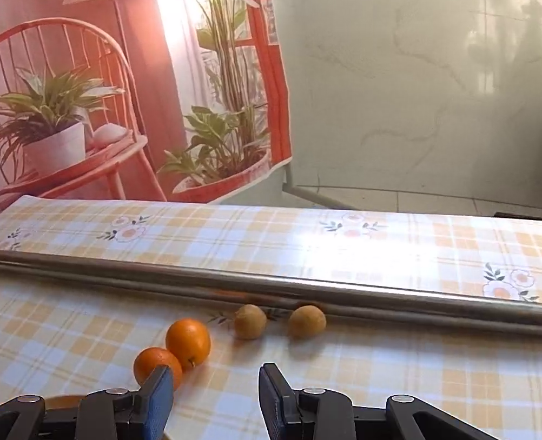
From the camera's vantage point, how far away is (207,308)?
1.162 feet

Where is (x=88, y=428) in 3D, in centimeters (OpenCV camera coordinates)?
(-3.6, 4.1, 6.7)

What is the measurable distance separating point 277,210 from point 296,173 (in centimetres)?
99.4

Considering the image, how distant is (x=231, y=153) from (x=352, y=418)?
3.521ft

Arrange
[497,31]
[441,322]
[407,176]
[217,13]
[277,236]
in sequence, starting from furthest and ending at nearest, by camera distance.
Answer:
[407,176] > [497,31] > [217,13] > [277,236] > [441,322]

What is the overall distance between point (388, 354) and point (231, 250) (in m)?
0.205

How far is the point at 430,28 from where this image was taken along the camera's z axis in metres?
1.118

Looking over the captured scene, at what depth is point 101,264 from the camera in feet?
1.256

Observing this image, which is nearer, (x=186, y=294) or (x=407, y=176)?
(x=186, y=294)

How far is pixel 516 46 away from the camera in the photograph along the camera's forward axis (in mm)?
1057

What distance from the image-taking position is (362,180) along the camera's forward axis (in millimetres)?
1455

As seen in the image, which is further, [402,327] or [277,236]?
[277,236]

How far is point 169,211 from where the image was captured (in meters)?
0.520

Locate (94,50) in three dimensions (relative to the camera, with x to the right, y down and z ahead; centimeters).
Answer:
(-35.9, -37.6, 75.2)

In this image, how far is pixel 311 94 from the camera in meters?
1.328

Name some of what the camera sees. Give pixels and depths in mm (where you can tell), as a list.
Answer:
- printed backdrop [18,62]: 640 mm
- worktop [424,387]
- steel pole [289,290]: 329 mm

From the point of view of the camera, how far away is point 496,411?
23.2cm

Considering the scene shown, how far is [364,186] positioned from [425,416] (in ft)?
4.699
